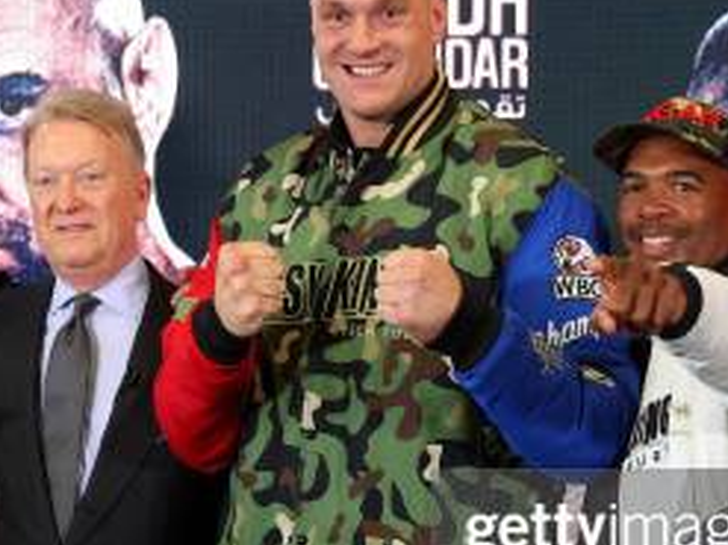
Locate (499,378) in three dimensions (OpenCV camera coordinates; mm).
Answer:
(148, 117, 2223)

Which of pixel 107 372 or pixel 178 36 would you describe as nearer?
pixel 107 372

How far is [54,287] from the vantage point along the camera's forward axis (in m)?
2.73

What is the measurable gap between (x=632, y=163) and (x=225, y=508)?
2.18 ft

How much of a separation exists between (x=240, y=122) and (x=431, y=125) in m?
1.15

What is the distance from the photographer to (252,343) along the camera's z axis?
238cm

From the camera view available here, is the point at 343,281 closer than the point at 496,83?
Yes

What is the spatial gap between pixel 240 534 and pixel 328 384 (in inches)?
8.4

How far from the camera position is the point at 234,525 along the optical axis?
8.06 feet

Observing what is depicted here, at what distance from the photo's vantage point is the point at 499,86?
11.6 ft

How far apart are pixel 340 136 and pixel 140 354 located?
39cm

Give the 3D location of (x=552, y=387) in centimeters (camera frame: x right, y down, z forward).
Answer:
(21, 13, 228)

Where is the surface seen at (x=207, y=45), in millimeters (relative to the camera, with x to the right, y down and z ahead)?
(-276, -400, 3576)

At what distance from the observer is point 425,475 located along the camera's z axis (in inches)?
93.1

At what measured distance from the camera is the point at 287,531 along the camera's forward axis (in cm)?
238

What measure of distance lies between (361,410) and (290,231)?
251 millimetres

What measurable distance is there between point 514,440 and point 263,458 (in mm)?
321

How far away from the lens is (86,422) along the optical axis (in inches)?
104

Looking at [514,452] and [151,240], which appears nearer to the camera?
[514,452]

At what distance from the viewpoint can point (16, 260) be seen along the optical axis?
358 cm

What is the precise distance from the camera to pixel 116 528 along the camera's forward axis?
2.55 meters
